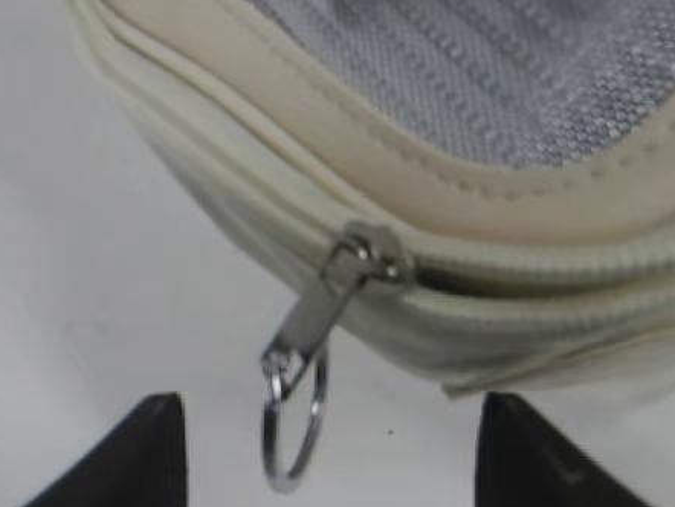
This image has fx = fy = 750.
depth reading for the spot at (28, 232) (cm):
33
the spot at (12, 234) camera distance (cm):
33
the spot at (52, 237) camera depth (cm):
32
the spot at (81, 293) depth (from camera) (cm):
31
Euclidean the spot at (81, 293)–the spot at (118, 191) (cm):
5
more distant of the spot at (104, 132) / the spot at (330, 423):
spot at (104, 132)
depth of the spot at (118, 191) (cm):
32
